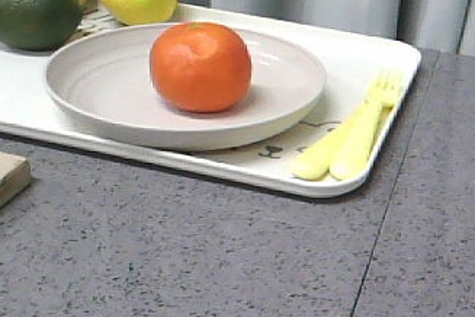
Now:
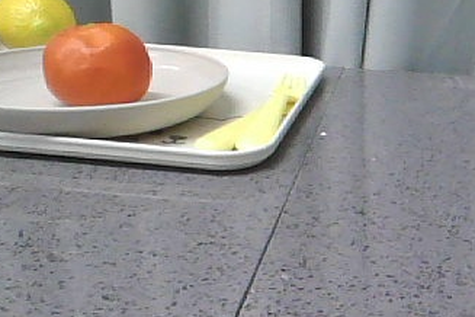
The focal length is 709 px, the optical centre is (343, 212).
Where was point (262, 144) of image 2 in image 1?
[356, 174]
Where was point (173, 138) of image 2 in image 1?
[269, 150]
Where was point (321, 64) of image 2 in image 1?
[418, 55]
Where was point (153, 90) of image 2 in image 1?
[252, 86]
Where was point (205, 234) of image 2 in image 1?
[298, 283]
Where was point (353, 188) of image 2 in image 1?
[441, 231]
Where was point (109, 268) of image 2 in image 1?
out of view
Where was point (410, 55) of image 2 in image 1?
out of view
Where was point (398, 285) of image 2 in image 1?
out of view
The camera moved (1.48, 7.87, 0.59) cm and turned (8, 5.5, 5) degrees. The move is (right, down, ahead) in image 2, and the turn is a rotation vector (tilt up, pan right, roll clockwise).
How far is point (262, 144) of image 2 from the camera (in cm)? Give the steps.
In image 1: (356, 174)
Lens distortion: small
Without the rotation = (356, 174) rotated by (-8, -5.5, -5) degrees = (289, 275)
Disparity in y = 275 − 144 = 131 px
Pixels from centre = 275 − 212 = 63 px
Depth = (focal length × move down − pixels from centre × move ahead) ÷ disparity = (709 × 7.87 − 63 × 0.59) ÷ 131 = (5579.83 − 37.17) ÷ 131 = 5542.66 ÷ 131 = 42.3 cm
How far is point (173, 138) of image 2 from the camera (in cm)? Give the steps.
In image 1: (269, 150)
Lens distortion: small
Without the rotation = (269, 150) rotated by (-8, -5.5, -5) degrees = (199, 259)
Disparity in y = 259 − 138 = 121 px
Pixels from centre = 259 − 212 = 47 px
Depth = (focal length × move down − pixels from centre × move ahead) ÷ disparity = (709 × 7.87 − 47 × 0.59) ÷ 121 = (5579.83 − 27.73) ÷ 121 = 5552.1 ÷ 121 = 45.9 cm
